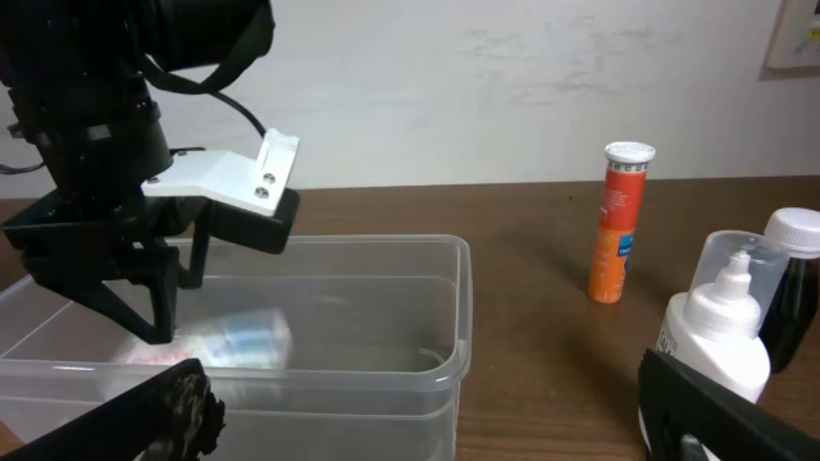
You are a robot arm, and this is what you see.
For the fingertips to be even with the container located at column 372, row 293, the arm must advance 199 millimetres.
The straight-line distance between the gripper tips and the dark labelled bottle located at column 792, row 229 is 277 millimetres.
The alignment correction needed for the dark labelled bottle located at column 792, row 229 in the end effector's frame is 229 millimetres to the right and 31 millimetres down.
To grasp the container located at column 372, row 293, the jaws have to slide left.
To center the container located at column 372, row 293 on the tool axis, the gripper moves 28 millimetres to the left and 107 millimetres down.
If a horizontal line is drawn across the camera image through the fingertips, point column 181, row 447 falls below it.
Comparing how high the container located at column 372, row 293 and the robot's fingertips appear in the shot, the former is higher.
